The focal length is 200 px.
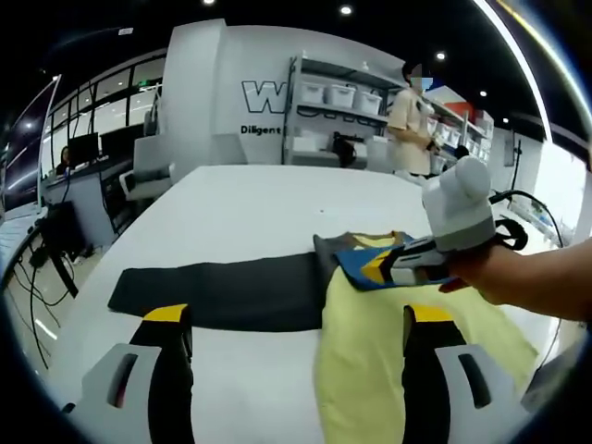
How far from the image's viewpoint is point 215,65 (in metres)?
1.646

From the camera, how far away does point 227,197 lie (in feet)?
1.729

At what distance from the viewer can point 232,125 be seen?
2.204 meters

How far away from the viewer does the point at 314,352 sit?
16.9cm

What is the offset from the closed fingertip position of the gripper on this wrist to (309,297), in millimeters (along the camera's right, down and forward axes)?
(14, 44, 110)

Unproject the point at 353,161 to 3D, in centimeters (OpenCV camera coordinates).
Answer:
(60.0, -67.9, 208.6)

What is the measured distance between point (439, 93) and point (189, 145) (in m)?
4.525

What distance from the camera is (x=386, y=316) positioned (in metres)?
0.208

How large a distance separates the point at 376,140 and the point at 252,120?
1569 mm

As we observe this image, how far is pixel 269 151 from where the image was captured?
2480 millimetres

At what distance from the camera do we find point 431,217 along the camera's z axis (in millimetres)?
140

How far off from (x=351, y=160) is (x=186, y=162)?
1931 millimetres

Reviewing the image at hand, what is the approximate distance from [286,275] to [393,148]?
1393 mm

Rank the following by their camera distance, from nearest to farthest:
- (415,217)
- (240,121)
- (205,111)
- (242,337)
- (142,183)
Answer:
(242,337) < (415,217) < (142,183) < (205,111) < (240,121)

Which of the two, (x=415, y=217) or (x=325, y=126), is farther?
(x=325, y=126)

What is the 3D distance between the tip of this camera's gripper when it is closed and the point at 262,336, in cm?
10.0

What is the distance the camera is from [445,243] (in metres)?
0.134

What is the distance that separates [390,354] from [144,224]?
1.697 ft

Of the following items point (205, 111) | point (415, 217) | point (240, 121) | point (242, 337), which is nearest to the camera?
point (242, 337)

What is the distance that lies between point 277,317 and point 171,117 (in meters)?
2.505

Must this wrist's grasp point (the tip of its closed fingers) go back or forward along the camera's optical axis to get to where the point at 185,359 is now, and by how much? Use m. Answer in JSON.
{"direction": "back", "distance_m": 0.064}

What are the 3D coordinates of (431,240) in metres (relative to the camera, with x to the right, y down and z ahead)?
(0.151, 0.022, 0.190)

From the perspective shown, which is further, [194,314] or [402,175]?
[402,175]

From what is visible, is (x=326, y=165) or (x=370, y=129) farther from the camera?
(x=370, y=129)

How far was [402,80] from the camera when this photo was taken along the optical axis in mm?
2099

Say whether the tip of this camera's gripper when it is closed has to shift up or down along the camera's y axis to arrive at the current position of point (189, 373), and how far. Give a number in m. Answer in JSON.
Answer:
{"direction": "down", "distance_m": 0.018}

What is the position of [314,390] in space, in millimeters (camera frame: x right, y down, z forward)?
(12, 154, 129)
